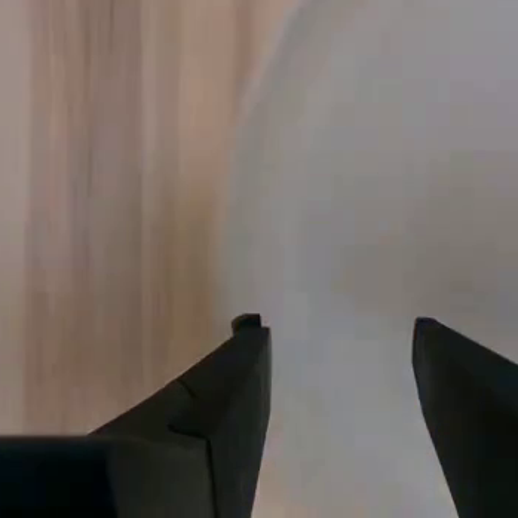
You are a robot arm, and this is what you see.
Query: What's the approach distance from the fingertips to the white plate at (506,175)? Use a full sentence.
Result: The approach depth from the fingertips to the white plate is about 5.2cm.
Query: Would you say the end effector should go up or down, in its camera view, to point directly at the white plate? Use a full sentence.
Result: In the wrist camera frame, the gripper points at the white plate by going up.
Query: Camera view: the white plate left or right of the gripper? Use a full sentence.
Result: With the gripper as reference, the white plate sits to the right.
